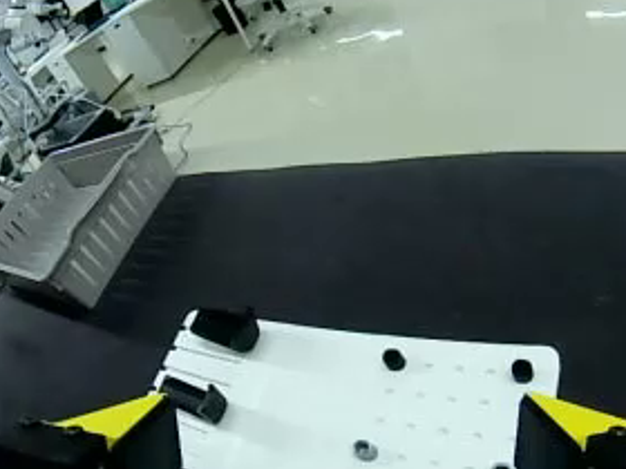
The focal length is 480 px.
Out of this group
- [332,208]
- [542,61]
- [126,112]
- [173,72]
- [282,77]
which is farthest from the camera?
[173,72]

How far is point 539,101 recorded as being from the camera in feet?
4.998

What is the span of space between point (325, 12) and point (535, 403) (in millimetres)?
3473

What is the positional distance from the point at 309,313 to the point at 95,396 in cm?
23.1

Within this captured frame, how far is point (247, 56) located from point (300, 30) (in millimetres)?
432

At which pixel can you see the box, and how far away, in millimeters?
[88,208], 482 millimeters

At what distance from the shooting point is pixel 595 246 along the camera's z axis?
27.5 cm

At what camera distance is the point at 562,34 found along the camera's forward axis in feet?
5.764

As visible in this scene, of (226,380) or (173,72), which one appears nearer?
(226,380)

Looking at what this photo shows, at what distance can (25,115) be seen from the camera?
8.681 feet

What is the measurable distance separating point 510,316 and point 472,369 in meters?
0.044

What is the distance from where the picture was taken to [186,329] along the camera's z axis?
1.292 feet

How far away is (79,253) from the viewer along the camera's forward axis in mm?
483

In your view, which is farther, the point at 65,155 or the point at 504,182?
the point at 65,155

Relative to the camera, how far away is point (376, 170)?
430mm

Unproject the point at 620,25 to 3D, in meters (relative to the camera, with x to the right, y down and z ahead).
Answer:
(1.330, -0.942, 1.617)

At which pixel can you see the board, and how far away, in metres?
(367, 465), 0.248 metres

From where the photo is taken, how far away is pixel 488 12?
218.5 centimetres

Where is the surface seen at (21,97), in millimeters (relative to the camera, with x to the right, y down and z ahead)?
(-1905, -876, 2546)
